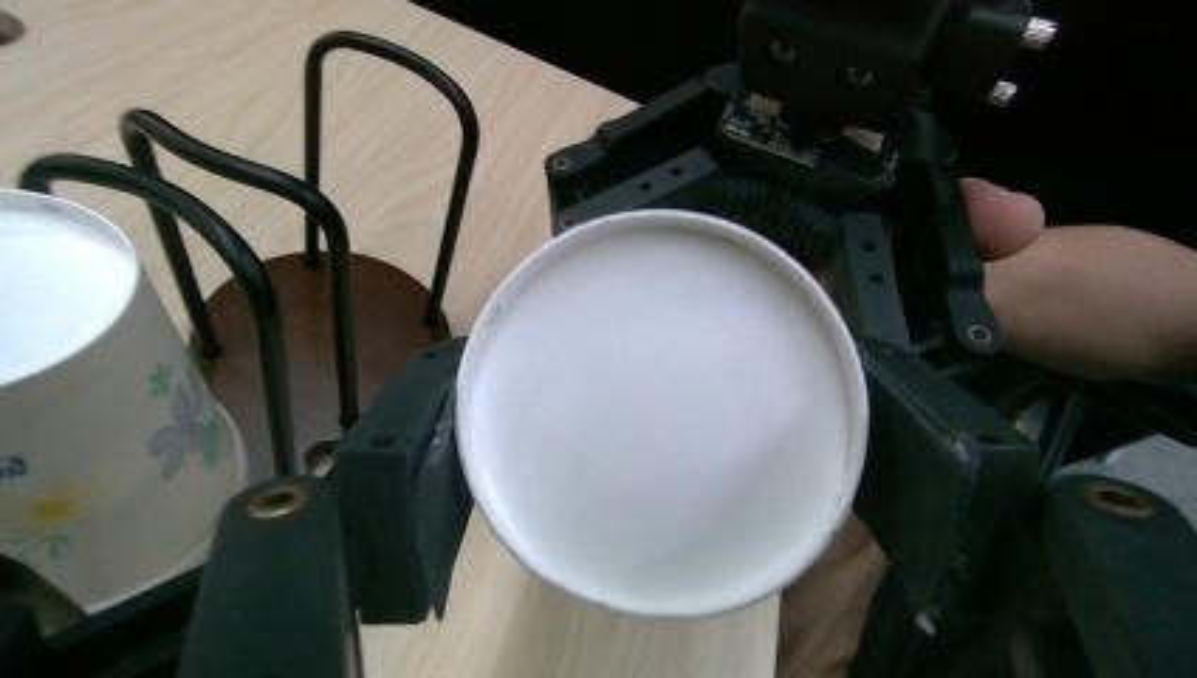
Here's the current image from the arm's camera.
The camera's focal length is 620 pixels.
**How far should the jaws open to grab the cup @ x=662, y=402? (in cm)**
About 5.0 cm across.

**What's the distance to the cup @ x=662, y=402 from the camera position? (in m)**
I'd estimate 0.078 m.

